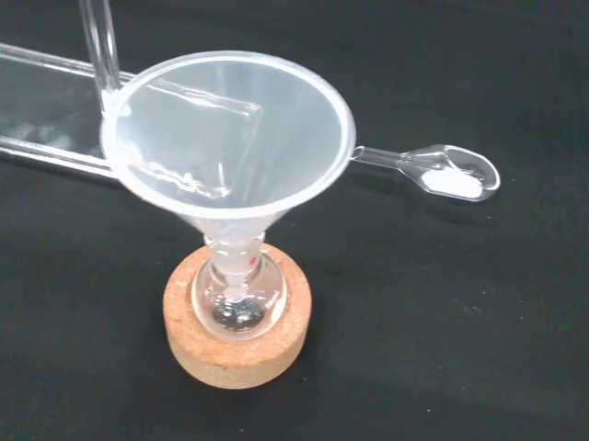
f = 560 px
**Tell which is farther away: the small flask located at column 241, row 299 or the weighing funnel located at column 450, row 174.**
the weighing funnel

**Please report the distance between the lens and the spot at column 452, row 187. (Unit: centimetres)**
40.6 centimetres

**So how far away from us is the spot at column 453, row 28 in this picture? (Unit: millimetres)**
541 millimetres

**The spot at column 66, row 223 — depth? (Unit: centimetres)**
35.6 centimetres

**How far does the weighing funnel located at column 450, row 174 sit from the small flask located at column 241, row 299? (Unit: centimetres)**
20.1 centimetres

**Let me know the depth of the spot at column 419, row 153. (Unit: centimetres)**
41.9 centimetres

